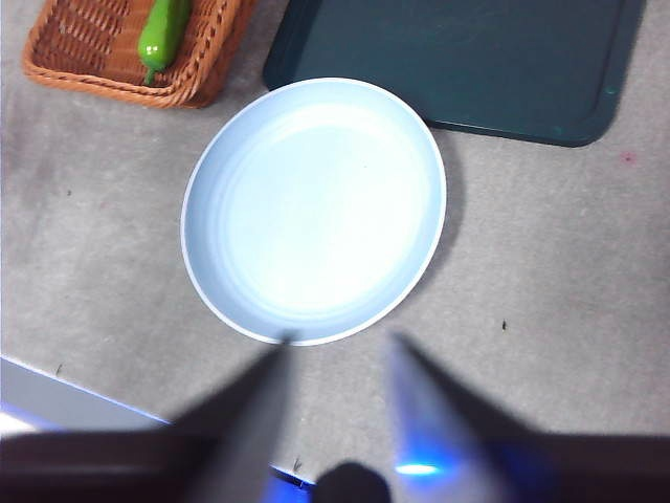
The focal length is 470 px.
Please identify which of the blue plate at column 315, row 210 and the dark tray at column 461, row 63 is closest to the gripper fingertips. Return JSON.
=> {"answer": "blue plate"}
